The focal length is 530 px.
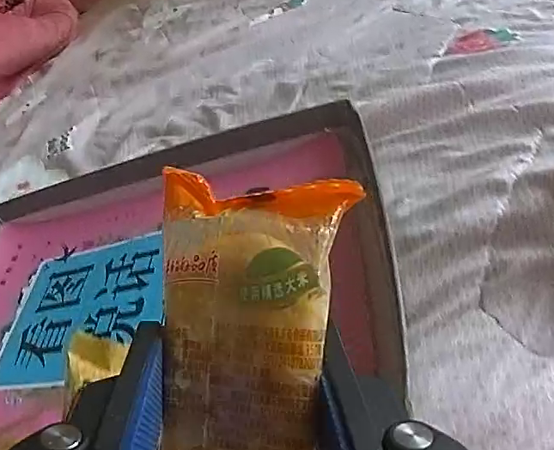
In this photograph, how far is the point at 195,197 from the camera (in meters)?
0.113

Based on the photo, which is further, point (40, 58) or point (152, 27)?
point (40, 58)

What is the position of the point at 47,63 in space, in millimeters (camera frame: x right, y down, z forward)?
(-438, -308, 911)

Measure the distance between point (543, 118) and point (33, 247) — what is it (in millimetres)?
371

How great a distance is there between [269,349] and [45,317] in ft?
0.846

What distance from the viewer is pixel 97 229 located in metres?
0.369

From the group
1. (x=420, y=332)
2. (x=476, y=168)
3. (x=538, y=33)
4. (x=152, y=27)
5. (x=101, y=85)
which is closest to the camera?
(x=420, y=332)

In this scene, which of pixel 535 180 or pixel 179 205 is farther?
pixel 535 180

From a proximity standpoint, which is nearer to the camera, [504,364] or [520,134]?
[504,364]

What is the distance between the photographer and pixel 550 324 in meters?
0.216

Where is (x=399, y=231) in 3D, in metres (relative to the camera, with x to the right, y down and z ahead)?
(0.064, 0.004, 0.269)

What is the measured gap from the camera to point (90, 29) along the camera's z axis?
3.305ft

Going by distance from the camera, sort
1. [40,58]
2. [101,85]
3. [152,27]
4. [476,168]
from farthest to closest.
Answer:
[40,58]
[152,27]
[101,85]
[476,168]

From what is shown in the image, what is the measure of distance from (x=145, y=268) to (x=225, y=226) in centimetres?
22.0

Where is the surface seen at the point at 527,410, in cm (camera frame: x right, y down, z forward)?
(9.4, 6.9, 17.2)

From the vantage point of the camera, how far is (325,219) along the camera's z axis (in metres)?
0.103

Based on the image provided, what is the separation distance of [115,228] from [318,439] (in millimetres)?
296

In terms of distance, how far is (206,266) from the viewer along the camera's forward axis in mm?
106

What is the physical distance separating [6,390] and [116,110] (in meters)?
0.387

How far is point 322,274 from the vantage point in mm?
99

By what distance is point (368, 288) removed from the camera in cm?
24.6

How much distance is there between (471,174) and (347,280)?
95mm

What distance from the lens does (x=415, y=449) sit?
74 millimetres
